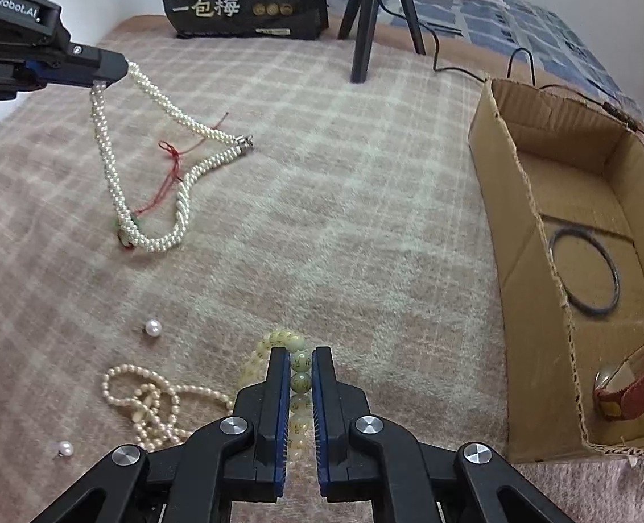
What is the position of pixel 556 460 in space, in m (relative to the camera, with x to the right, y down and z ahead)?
(0.100, 0.082, 0.104)

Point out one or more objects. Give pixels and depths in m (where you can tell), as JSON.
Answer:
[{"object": "cardboard box", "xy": [524, 253], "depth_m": 0.155}, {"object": "red string", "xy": [171, 173]}, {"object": "plaid blanket", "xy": [364, 207], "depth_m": 0.225}, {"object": "thin pearl strand", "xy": [148, 407]}, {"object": "pale green bead bracelet", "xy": [276, 344]}, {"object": "twisted pearl necklace", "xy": [183, 211]}]

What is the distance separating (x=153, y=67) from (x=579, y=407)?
19.86 inches

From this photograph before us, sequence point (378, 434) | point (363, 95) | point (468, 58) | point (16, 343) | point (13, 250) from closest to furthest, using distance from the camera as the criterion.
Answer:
1. point (378, 434)
2. point (16, 343)
3. point (13, 250)
4. point (363, 95)
5. point (468, 58)

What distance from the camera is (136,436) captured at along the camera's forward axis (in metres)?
0.139

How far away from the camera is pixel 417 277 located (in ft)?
0.640

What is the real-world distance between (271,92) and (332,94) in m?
0.059

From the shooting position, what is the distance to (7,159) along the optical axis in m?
0.266

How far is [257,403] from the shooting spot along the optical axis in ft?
0.284

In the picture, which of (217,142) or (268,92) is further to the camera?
(268,92)

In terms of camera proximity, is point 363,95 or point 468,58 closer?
point 363,95

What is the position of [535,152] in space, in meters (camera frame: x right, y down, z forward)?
(0.190, -0.097, 0.258)

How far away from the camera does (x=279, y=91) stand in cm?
31.2

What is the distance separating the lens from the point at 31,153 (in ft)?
0.875

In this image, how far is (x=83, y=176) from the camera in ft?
0.803

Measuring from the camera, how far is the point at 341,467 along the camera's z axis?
66 mm

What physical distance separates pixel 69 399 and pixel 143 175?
6.89 inches

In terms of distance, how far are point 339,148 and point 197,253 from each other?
0.135 m
